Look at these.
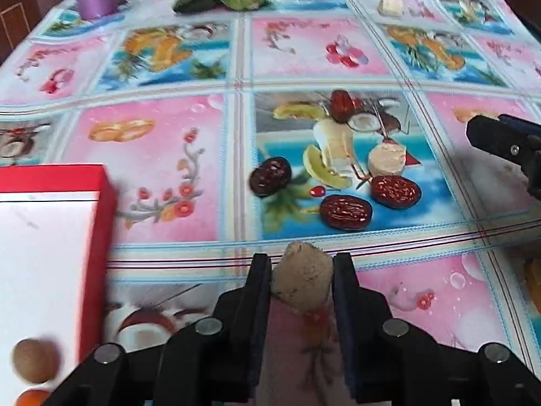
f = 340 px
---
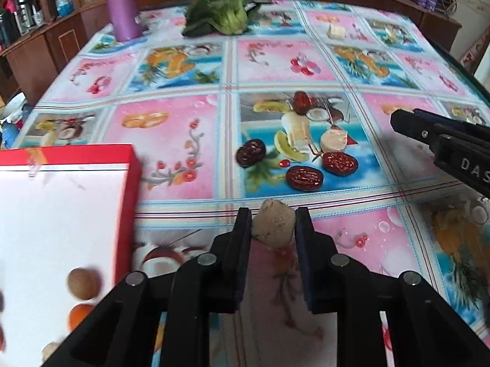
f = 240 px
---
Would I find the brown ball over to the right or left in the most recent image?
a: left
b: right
a: left
